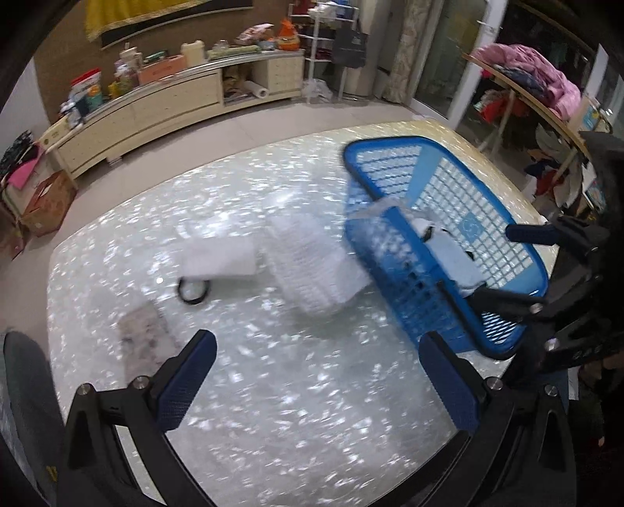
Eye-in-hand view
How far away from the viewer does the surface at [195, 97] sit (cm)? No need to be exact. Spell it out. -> one hundred five centimetres
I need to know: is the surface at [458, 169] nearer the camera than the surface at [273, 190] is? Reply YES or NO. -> YES
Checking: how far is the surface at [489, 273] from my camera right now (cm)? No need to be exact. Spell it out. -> twenty-seven centimetres
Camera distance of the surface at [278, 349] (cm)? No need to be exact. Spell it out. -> twenty-five centimetres
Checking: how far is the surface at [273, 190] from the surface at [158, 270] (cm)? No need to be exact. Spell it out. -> twenty-two centimetres
